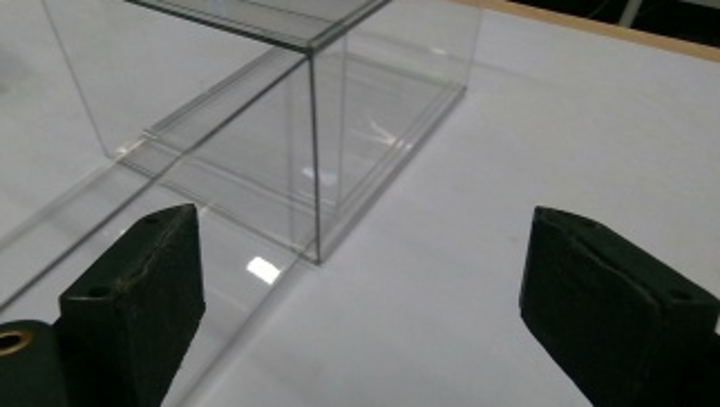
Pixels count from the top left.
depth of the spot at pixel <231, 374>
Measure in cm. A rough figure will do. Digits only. 19
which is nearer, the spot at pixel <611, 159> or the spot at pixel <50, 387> spot at pixel <50, 387>
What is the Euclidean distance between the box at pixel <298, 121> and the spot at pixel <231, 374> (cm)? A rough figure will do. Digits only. 10
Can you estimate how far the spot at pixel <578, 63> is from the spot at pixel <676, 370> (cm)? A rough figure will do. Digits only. 36
